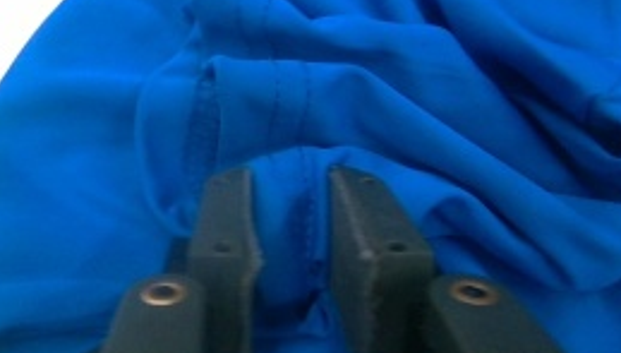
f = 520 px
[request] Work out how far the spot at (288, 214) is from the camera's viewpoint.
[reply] It's 9.5 cm away.
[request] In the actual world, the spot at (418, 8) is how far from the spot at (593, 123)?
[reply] Close to 4.3 cm.
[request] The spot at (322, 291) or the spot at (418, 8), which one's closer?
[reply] Going with the spot at (322, 291).
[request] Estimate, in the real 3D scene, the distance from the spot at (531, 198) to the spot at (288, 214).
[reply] I'd say 4.5 cm.
